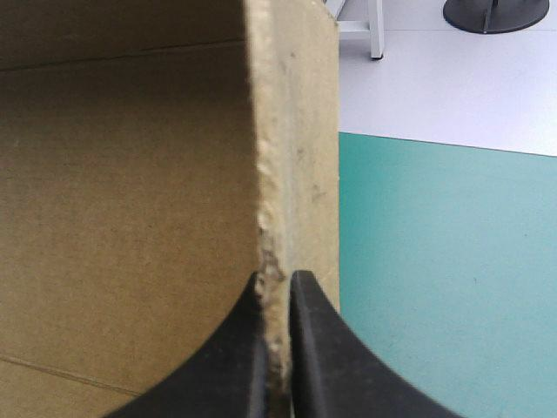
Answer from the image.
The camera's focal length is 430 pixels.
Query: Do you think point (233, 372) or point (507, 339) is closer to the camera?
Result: Point (233, 372), I think.
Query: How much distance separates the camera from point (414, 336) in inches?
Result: 18.6 in or so.
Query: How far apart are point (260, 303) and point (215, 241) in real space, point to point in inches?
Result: Roughly 5.1 in.
